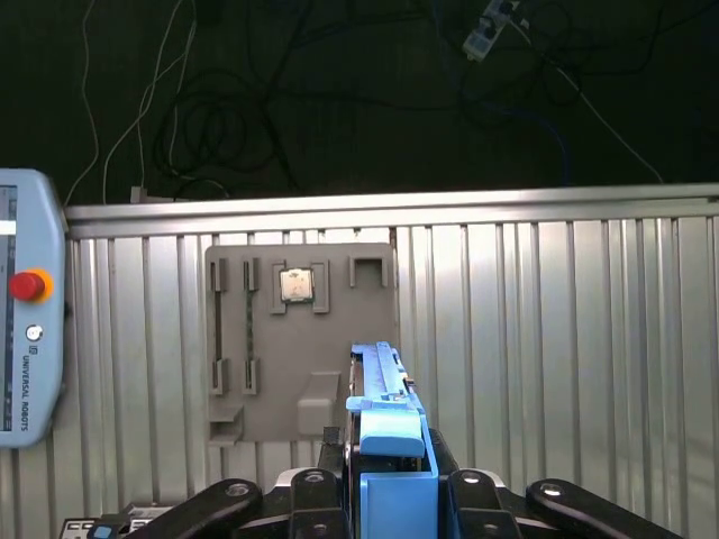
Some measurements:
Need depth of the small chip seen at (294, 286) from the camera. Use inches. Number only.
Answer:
18.7
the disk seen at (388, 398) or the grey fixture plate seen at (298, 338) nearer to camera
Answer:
disk
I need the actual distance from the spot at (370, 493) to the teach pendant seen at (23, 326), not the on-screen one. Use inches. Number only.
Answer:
19.4
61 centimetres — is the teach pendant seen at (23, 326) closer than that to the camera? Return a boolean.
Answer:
True
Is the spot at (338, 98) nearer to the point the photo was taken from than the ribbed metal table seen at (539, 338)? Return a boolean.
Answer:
False
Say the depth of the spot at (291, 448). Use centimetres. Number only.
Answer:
49.4
